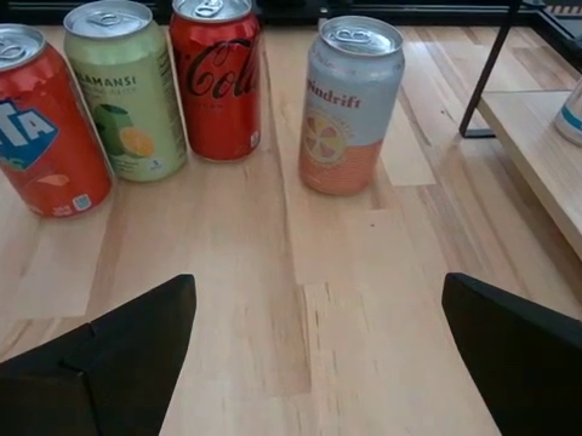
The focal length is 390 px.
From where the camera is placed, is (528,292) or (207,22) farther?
(528,292)

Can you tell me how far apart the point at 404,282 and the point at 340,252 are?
1.99 inches

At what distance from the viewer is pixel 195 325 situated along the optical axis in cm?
25.0

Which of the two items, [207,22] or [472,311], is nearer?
[472,311]

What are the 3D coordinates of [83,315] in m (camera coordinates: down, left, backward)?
(0.063, 0.134, -0.250)

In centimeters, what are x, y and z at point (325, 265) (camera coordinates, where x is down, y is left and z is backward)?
(3.5, -2.5, -28.5)

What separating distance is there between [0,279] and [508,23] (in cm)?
42.5

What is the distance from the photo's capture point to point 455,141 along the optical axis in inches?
15.31

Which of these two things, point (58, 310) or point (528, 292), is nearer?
point (58, 310)

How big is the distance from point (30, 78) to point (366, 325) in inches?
9.88

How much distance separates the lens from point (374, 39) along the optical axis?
0.26 metres

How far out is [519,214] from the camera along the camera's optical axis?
1.078ft

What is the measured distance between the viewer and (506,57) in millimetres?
506

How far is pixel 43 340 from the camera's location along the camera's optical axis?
237 mm

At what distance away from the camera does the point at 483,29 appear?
55.9 centimetres

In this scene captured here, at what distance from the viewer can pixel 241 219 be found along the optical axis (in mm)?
309

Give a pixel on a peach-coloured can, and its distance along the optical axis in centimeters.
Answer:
[349, 107], 26.2 centimeters

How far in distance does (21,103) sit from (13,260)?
0.12m
